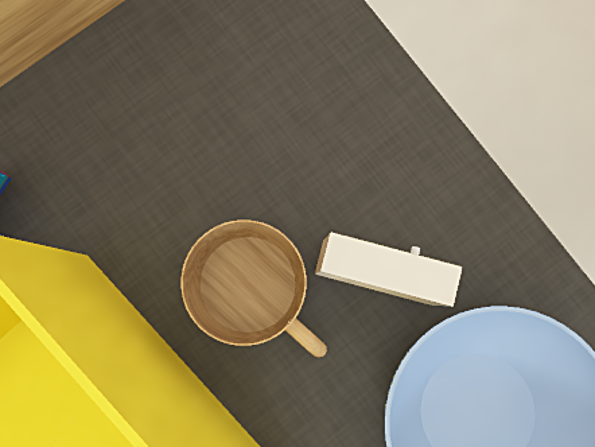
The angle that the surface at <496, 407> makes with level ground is 0°.
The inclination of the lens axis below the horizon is 82°.
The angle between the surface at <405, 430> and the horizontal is 46°.
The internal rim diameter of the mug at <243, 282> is 2.9 inches.
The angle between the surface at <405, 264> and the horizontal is 0°.
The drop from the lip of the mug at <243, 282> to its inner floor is 2.4 inches.
